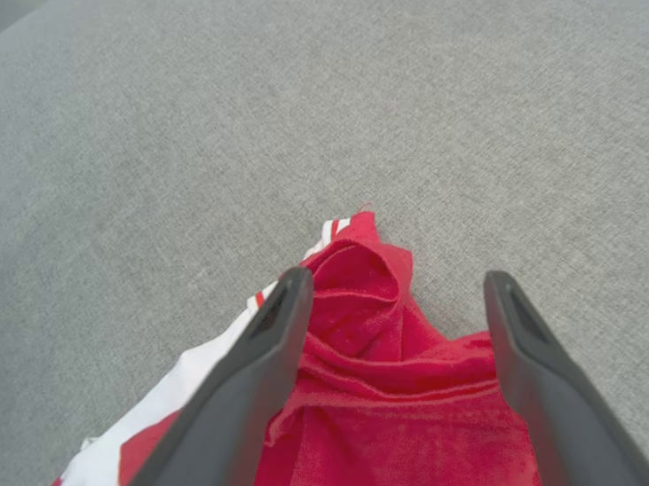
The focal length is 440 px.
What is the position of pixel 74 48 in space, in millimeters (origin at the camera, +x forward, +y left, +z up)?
(373, 201, 158)

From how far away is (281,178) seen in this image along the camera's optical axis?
0.773 feet

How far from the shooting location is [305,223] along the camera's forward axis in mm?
219

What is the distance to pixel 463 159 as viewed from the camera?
8.21 inches

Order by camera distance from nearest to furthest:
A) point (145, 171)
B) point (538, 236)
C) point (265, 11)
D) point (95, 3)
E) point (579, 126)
1. point (538, 236)
2. point (579, 126)
3. point (145, 171)
4. point (265, 11)
5. point (95, 3)

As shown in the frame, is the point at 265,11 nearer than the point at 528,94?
No

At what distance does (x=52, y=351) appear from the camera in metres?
0.241

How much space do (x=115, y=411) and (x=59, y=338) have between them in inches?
2.32

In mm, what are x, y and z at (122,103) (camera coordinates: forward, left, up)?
(313, 136, 95)

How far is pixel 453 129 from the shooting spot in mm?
219

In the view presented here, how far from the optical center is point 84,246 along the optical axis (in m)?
0.264

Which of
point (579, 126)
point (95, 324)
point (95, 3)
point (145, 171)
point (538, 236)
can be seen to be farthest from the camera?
point (95, 3)

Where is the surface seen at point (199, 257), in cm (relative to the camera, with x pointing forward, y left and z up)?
(23.0, 6.2, -0.8)

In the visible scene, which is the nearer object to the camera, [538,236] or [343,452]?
[343,452]

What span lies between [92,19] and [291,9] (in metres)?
0.193

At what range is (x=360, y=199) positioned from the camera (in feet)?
0.704

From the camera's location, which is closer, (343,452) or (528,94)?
(343,452)

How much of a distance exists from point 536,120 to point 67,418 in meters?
0.272

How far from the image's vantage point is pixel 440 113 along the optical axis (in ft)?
0.743

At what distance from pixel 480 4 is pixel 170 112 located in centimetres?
21.0

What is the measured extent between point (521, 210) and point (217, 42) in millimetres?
241

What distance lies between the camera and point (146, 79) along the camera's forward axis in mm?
317

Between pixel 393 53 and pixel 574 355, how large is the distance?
196 millimetres
